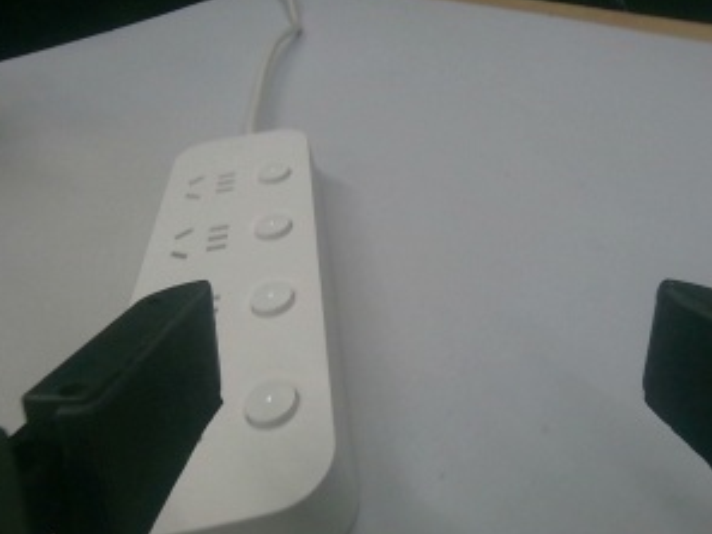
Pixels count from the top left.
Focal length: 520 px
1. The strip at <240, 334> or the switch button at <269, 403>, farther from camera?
That would be the strip.
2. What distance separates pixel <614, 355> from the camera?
17.7cm, roughly.
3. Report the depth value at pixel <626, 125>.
It's 28.9cm away.
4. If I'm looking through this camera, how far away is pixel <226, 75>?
That's 43.4cm.
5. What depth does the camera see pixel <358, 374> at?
That's 18.7cm.
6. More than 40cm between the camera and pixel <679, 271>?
Nope
